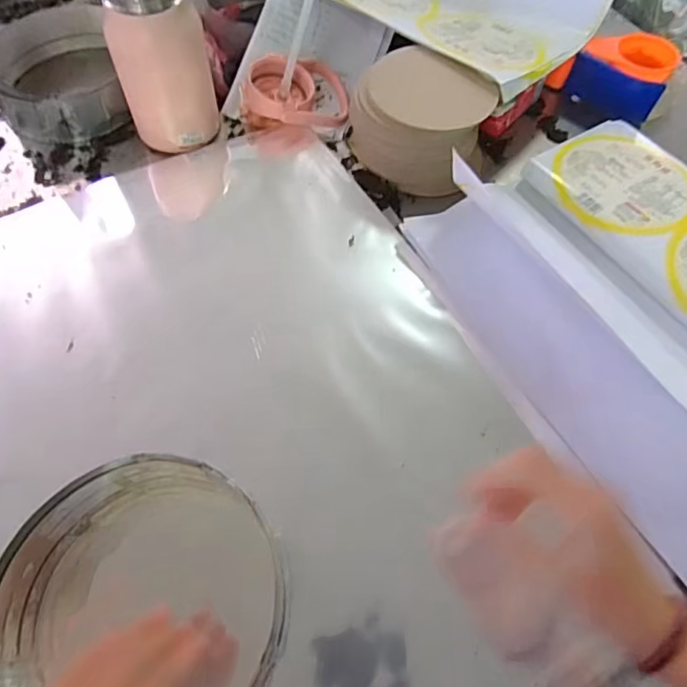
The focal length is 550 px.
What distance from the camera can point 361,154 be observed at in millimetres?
635

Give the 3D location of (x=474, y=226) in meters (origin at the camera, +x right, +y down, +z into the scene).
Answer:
(0.129, -0.117, 0.536)

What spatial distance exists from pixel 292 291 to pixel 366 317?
0.08m

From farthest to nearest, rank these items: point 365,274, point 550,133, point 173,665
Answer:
1. point 550,133
2. point 365,274
3. point 173,665

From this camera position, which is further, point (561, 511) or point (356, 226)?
point (356, 226)

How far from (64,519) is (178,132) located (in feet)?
1.46

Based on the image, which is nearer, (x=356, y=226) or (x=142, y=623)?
(x=142, y=623)

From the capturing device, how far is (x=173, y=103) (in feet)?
1.98

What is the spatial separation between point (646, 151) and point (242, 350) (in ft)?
1.71

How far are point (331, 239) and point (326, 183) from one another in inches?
3.14

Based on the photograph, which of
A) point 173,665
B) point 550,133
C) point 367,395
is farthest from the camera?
point 550,133

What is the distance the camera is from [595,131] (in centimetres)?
65.8

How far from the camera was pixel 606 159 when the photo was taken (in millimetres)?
620

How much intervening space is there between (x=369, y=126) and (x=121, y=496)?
43.5 centimetres

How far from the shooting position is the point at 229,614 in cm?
45.9

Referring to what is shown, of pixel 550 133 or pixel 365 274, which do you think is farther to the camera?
pixel 550 133

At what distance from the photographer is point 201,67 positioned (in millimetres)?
588

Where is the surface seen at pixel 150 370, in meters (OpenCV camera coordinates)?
(-0.179, 0.024, 0.505)

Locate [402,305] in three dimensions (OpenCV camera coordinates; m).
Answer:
(0.059, -0.039, 0.549)

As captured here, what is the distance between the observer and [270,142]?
66.6cm

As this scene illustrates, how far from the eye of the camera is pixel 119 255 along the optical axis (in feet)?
1.83

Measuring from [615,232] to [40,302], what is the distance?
1.937 feet

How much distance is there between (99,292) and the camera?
53.6cm
